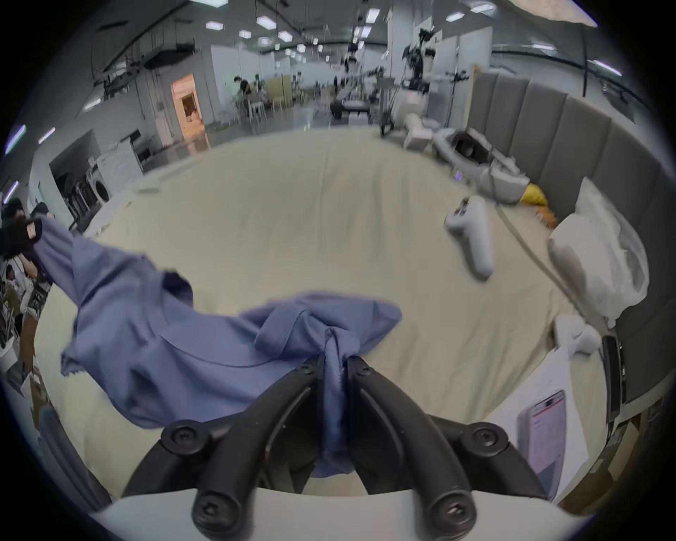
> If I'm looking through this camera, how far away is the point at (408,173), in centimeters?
37.8
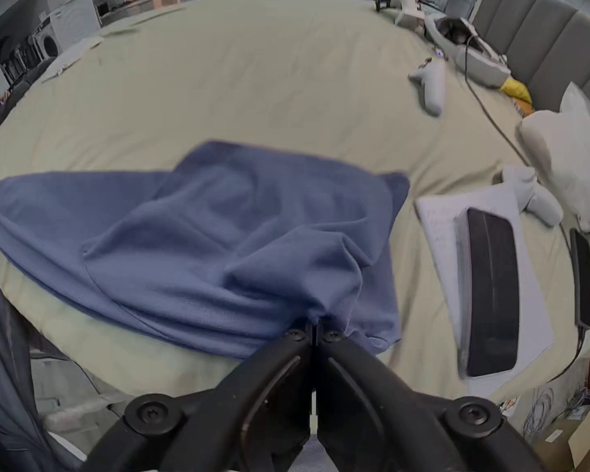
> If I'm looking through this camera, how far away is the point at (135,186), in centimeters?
18.9
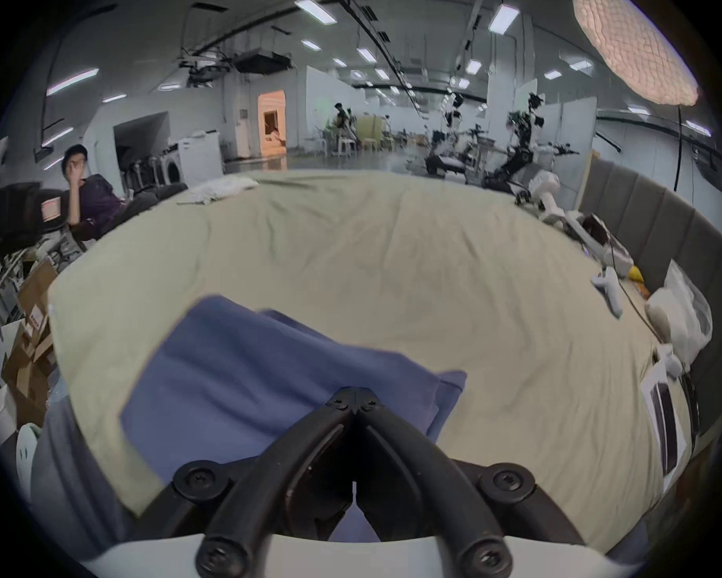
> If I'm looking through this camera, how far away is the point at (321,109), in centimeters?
519.7
